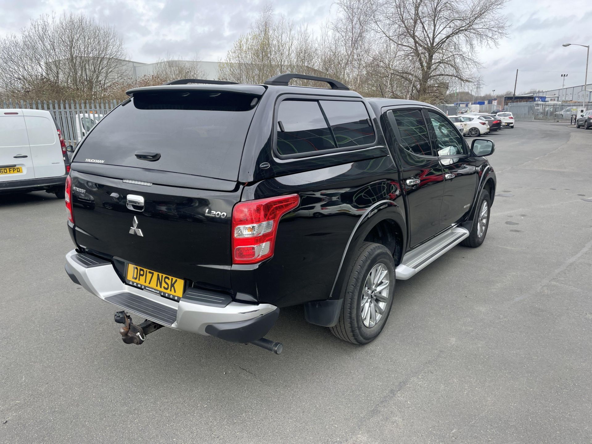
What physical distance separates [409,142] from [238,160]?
2.03m

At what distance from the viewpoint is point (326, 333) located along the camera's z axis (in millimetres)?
3533

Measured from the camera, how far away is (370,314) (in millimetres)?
3311

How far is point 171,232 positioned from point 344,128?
4.80 ft

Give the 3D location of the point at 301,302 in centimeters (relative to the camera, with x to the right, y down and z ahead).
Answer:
(4, 50, 275)

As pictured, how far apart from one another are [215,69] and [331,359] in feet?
164

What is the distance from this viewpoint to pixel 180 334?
11.4 ft

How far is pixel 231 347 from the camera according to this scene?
3.31m

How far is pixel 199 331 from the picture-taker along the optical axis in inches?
96.3

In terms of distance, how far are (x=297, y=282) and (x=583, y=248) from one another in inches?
191

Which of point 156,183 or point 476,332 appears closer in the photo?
point 156,183

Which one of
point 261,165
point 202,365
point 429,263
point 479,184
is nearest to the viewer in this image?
point 261,165

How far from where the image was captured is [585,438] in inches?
93.5

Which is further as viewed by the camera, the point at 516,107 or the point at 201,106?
the point at 516,107

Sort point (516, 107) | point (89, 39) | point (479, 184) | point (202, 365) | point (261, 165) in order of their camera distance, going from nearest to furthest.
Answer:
point (261, 165)
point (202, 365)
point (479, 184)
point (89, 39)
point (516, 107)

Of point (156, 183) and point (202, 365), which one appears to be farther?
point (202, 365)

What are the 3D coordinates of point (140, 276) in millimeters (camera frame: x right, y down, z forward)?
(-989, 347, 2801)

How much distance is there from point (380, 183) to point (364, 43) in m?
25.5

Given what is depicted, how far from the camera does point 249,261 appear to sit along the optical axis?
2.37m

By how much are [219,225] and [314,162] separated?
2.48 ft

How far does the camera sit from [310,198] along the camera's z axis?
2.63 meters

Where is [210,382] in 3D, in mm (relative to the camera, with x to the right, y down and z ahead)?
(-560, 1050, 2875)

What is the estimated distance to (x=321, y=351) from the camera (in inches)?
129
